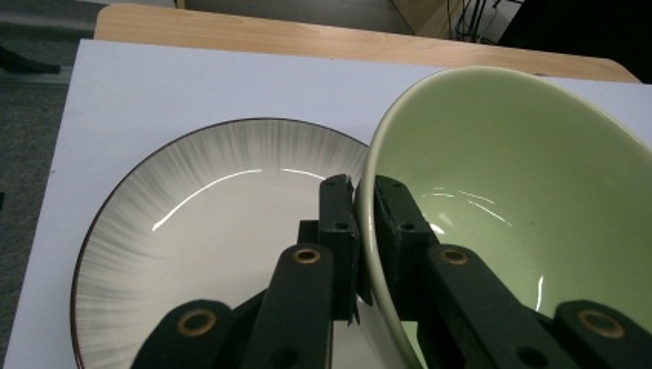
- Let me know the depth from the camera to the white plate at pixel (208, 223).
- 7.3 inches
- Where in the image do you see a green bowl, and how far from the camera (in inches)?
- (525, 191), 5.3 inches
